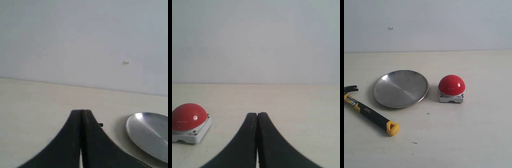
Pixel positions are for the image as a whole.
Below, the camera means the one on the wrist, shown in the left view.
* **camera range to the plate near 159,138:** 47.0 cm.
* **nearer item, the point at 158,128 vs the point at 53,68:** The point at 158,128.
* **the point at 50,16 depth estimate:** 58.9 cm.
* **which farther the point at 5,56 vs the point at 63,123:** The point at 5,56.
* **measured distance the plate near 159,138 to the point at 118,130:** 10.7 cm.
